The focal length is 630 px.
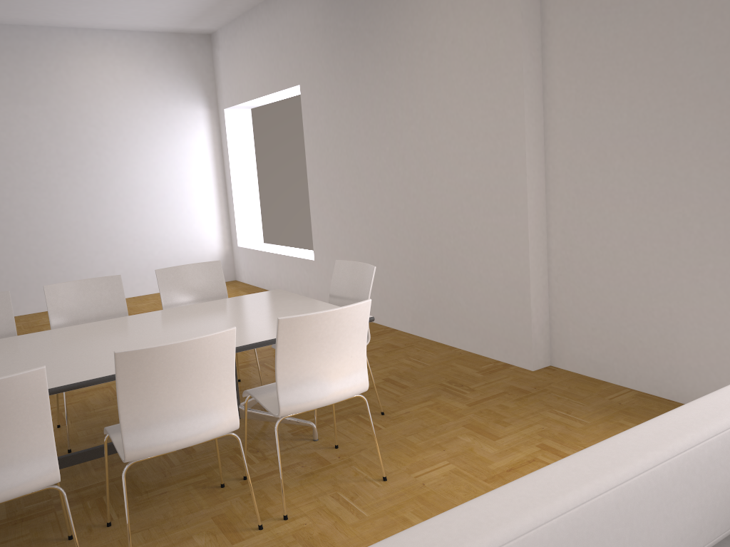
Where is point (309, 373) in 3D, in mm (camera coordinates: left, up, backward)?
(251, -509, -2835)

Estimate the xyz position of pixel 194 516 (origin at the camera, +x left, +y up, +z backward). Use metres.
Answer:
(0.79, -1.18, -2.91)

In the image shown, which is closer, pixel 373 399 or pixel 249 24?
pixel 373 399

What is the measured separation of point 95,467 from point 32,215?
537cm

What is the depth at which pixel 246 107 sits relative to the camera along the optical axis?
8838 mm

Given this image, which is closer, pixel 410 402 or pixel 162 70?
pixel 410 402

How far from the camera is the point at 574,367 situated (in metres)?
4.43

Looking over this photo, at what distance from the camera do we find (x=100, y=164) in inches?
323

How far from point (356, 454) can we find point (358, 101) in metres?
3.57

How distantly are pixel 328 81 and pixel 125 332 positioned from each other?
3.72 meters

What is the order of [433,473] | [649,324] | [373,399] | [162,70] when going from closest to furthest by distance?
[433,473] → [649,324] → [373,399] → [162,70]

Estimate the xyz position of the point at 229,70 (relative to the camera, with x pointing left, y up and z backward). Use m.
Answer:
(1.82, 2.54, -8.45)

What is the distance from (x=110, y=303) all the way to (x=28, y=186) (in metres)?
4.50

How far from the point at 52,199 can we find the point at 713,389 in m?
7.48

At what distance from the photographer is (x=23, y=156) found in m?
7.73

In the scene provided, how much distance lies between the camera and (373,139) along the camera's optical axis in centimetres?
581

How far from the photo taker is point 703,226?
3.52m

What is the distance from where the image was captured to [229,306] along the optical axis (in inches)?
156

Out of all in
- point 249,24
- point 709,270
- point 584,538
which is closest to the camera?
point 584,538

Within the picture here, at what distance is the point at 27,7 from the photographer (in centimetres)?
689

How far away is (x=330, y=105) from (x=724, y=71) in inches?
151

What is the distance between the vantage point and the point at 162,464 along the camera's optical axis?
11.4ft

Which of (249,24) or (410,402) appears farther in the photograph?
(249,24)
